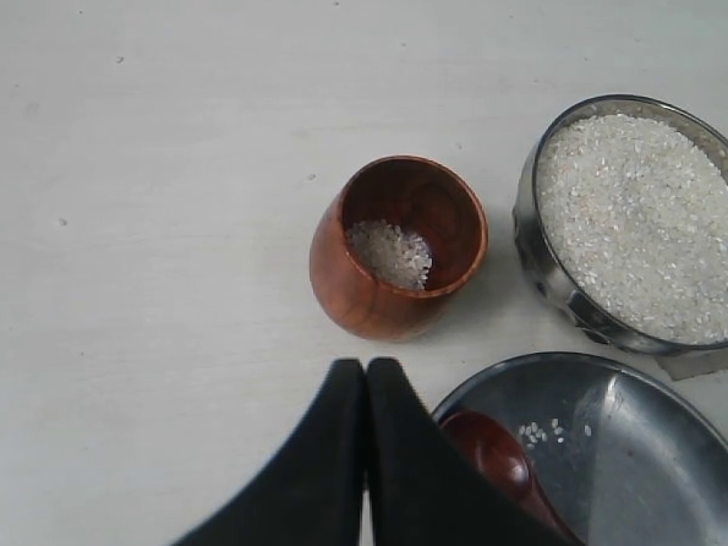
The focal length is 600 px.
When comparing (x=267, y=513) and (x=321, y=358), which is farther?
(x=321, y=358)

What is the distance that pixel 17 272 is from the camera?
283 mm

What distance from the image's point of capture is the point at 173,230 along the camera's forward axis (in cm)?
30.7

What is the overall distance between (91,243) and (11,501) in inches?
4.60

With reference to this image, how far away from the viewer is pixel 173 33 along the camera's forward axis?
35.1 cm

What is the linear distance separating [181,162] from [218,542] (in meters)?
0.286

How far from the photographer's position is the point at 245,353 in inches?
11.53

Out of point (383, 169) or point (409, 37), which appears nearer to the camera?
point (383, 169)

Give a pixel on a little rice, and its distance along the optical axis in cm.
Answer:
[390,254], 30.2 cm

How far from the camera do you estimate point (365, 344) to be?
0.308 metres

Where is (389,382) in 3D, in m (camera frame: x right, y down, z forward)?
(0.004, 0.019, 0.104)

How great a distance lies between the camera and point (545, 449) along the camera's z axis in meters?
0.308

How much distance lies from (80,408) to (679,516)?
290 mm

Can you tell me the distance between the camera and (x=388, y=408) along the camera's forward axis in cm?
9.5

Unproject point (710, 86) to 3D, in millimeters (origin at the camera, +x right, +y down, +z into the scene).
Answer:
(251, -136, 438)

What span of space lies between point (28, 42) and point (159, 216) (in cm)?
12.8

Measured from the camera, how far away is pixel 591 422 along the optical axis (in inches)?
12.46

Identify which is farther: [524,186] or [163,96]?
[163,96]

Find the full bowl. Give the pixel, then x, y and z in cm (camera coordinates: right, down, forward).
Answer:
[542,278], at (8.6, 0.3, 29.2)
